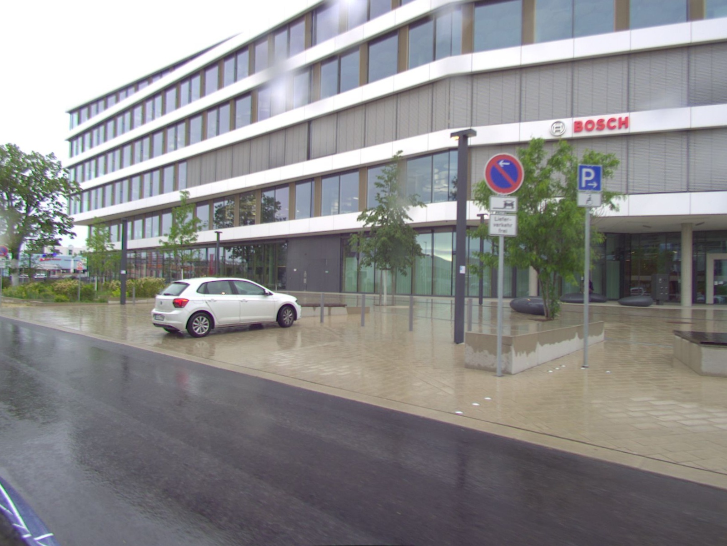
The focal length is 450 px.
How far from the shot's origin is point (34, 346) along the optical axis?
1023cm

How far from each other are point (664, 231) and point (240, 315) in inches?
1115

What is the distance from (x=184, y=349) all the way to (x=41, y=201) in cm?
4632

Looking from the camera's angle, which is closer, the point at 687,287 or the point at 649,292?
the point at 687,287

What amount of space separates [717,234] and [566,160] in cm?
2984

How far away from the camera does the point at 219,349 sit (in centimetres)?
1131

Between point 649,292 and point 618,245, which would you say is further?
point 649,292

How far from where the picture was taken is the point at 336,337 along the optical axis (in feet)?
36.4

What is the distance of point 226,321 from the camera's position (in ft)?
37.6

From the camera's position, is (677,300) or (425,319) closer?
(425,319)

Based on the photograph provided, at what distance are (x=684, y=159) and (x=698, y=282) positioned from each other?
952 centimetres

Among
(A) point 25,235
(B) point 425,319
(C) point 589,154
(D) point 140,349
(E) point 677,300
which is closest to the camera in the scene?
(C) point 589,154

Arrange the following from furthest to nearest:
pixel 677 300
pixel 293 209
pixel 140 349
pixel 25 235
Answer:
pixel 25 235
pixel 293 209
pixel 677 300
pixel 140 349

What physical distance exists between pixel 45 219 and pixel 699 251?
57641 mm

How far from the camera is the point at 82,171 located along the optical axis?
65948 millimetres

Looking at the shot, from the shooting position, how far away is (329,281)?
3542 centimetres

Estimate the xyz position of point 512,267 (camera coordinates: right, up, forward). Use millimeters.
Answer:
(4958, 166, 15070)

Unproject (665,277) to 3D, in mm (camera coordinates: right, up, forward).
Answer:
(19580, -285, 29292)

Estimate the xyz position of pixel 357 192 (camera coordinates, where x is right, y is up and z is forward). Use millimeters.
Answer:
(-405, 5475, 31871)

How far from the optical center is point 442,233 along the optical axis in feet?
94.8

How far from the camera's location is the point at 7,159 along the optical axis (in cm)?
4204

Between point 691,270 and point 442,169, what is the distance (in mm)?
24905

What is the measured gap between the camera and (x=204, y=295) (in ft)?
36.8
